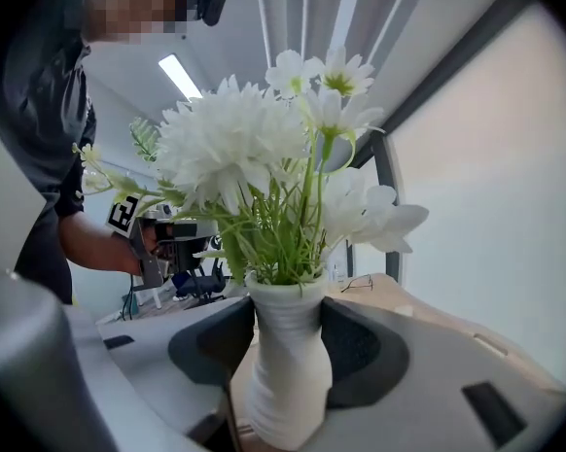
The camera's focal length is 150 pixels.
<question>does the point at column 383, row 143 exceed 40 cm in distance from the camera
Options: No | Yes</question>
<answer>Yes</answer>
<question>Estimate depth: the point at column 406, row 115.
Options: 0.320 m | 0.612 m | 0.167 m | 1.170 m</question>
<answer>0.612 m</answer>
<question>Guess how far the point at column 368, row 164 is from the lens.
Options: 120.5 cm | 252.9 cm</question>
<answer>120.5 cm</answer>
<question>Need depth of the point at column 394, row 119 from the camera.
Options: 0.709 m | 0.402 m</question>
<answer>0.709 m</answer>
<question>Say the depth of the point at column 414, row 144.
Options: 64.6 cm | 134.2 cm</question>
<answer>64.6 cm</answer>
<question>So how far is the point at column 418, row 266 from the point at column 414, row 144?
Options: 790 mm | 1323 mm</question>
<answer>790 mm</answer>
